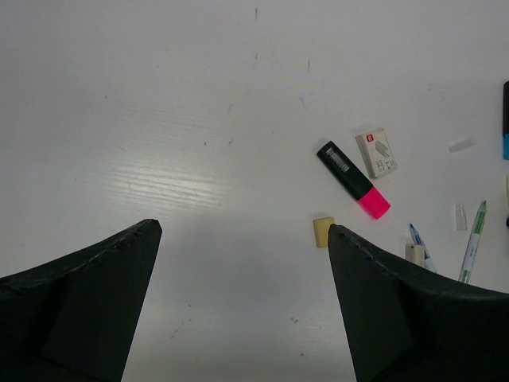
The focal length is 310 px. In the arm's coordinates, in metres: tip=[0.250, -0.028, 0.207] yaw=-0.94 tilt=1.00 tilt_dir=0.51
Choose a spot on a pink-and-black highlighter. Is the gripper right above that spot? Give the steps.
Pink-and-black highlighter: pixel (354, 179)
Where the gripper would land: (216, 226)
Gap right in the image ≈ 0.154 m
Gap up in the image ≈ 0.055 m
Image right, in the arm's axes = (cos(yaw), sin(yaw)) = (cos(-0.94), sin(-0.94)) = (0.590, -0.808)
Image up, in the arm's axes = (-sin(yaw), cos(yaw)) = (0.808, 0.590)
Move = gap right × image right + gap up × image up = 0.154 × (0.590, -0.808) + 0.055 × (0.808, 0.590) = (0.135, -0.092) m
Goal = tip + move = (0.250, -0.028) + (0.135, -0.092) = (0.385, -0.120) m
Distance to move = √(0.135² + (-0.092)²) = 0.163 m
Lined up (within 0.02 m)? 0.163 ≥ 0.02, so no
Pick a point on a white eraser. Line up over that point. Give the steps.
White eraser: pixel (375, 152)
Where the gripper would land: (216, 226)
Gap right in the image ≈ 0.181 m
Gap up in the image ≈ 0.087 m
Image right, in the arm's axes = (cos(yaw), sin(yaw)) = (cos(-0.94), sin(-0.94)) = (0.590, -0.808)
Image up, in the arm's axes = (-sin(yaw), cos(yaw)) = (0.808, 0.590)
Move = gap right × image right + gap up × image up = 0.181 × (0.590, -0.808) + 0.087 × (0.808, 0.590) = (0.177, -0.095) m
Goal = tip + move = (0.250, -0.028) + (0.177, -0.095) = (0.427, -0.123) m
Distance to move = √(0.177² + (-0.095)²) = 0.201 m
Already lined up (within 0.02 m)? 0.201 ≥ 0.02, so no
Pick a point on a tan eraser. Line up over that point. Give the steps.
Tan eraser: pixel (322, 231)
Where the gripper would land: (216, 226)
Gap right in the image ≈ 0.117 m
Gap up in the image ≈ -0.004 m
Image right, in the arm's axes = (cos(yaw), sin(yaw)) = (cos(-0.94), sin(-0.94)) = (0.590, -0.808)
Image up, in the arm's axes = (-sin(yaw), cos(yaw)) = (0.808, 0.590)
Move = gap right × image right + gap up × image up = 0.117 × (0.590, -0.808) + (-0.004) × (0.808, 0.590) = (0.066, -0.097) m
Goal = tip + move = (0.250, -0.028) + (0.066, -0.097) = (0.316, -0.125) m
Distance to move = √(0.066² + (-0.097)²) = 0.117 m
Already lined up (within 0.02 m)? 0.117 ≥ 0.02, so no
